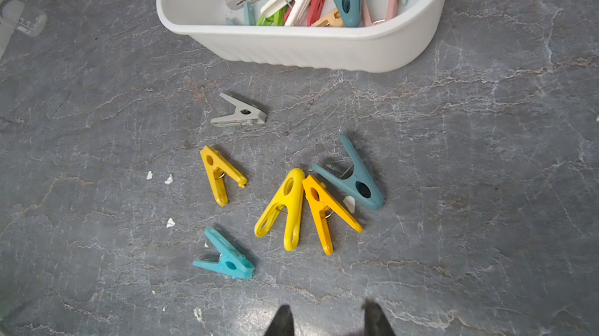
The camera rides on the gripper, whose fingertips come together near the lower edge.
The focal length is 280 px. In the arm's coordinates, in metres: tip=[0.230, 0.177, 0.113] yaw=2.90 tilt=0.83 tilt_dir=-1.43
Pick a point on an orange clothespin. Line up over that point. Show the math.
Orange clothespin: pixel (217, 166)
Where the gripper would land: (381, 289)
Offset right in the image ~ -0.139 m
Offset up in the image ~ 0.091 m
Image right, in the arm's axes = (cos(yaw), sin(yaw)) = (cos(2.90), sin(2.90)) = (-0.971, 0.239)
Image up, in the arm's axes = (-sin(yaw), cos(yaw)) = (-0.239, -0.971)
Move = offset right * image right + offset up * image up = -0.139 * (-0.971, 0.239) + 0.091 * (-0.239, -0.971) = (0.113, -0.122) m
Target = tip + move = (0.230, 0.177) + (0.113, -0.122) = (0.343, 0.055) m
Length of the move = sqrt(0.113**2 + (-0.122)**2) = 0.166 m
Lined up before moving (within 0.02 m)? 0.166 >= 0.02, so no
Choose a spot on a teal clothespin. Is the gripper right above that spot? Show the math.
Teal clothespin: pixel (359, 186)
Where the gripper would land: (381, 289)
Offset right in the image ~ -0.010 m
Offset up in the image ~ 0.066 m
Image right, in the arm's axes = (cos(yaw), sin(yaw)) = (cos(2.90), sin(2.90)) = (-0.971, 0.239)
Image up, in the arm's axes = (-sin(yaw), cos(yaw)) = (-0.239, -0.971)
Move = offset right * image right + offset up * image up = -0.010 * (-0.971, 0.239) + 0.066 * (-0.239, -0.971) = (-0.006, -0.066) m
Target = tip + move = (0.230, 0.177) + (-0.006, -0.066) = (0.224, 0.111) m
Length of the move = sqrt((-0.006)**2 + (-0.066)**2) = 0.066 m
Lined up (within 0.02 m)? 0.066 >= 0.02, so no
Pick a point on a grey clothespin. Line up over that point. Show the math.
Grey clothespin: pixel (247, 115)
Where the gripper would land: (381, 289)
Offset right in the image ~ -0.110 m
Offset up in the image ~ 0.133 m
Image right, in the arm's axes = (cos(yaw), sin(yaw)) = (cos(2.90), sin(2.90)) = (-0.971, 0.239)
Image up, in the arm's axes = (-sin(yaw), cos(yaw)) = (-0.239, -0.971)
Move = offset right * image right + offset up * image up = -0.110 * (-0.971, 0.239) + 0.133 * (-0.239, -0.971) = (0.075, -0.155) m
Target = tip + move = (0.230, 0.177) + (0.075, -0.155) = (0.305, 0.022) m
Length of the move = sqrt(0.075**2 + (-0.155)**2) = 0.172 m
Lined up before moving (within 0.02 m)? 0.172 >= 0.02, so no
